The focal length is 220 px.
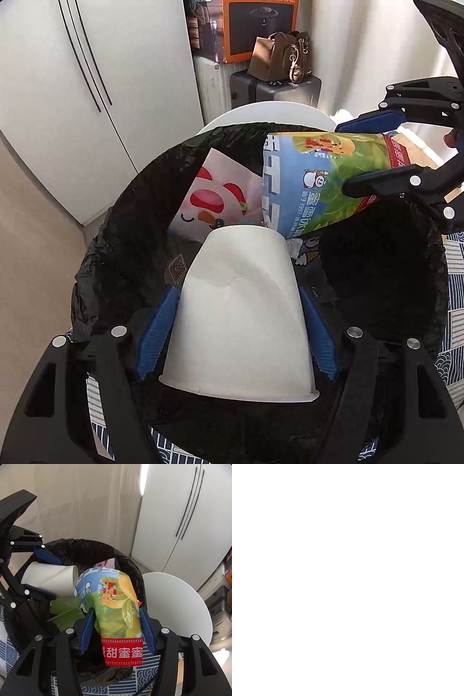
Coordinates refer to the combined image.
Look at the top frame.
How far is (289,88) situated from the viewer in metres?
0.75

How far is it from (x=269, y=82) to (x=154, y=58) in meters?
0.56

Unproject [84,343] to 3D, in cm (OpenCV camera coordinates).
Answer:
(-6.0, 4.5, 6.6)

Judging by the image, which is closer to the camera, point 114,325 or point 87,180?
point 114,325

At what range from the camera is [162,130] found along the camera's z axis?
1.11m

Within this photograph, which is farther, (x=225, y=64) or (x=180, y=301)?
(x=225, y=64)

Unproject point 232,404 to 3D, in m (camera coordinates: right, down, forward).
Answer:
(0.000, 0.110, 0.108)

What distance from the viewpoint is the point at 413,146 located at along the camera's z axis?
1.298 feet

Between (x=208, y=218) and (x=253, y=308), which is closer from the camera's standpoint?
(x=253, y=308)

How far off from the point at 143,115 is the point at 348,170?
1.15 metres

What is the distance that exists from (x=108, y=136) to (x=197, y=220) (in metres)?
1.07

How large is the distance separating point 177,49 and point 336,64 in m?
0.75

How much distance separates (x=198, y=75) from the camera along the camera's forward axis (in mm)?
953

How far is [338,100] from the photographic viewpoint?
83.1cm

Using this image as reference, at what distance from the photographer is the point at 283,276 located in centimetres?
10.2

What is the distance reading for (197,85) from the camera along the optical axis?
1.02 metres

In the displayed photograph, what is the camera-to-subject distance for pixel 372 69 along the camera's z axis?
1.837 feet
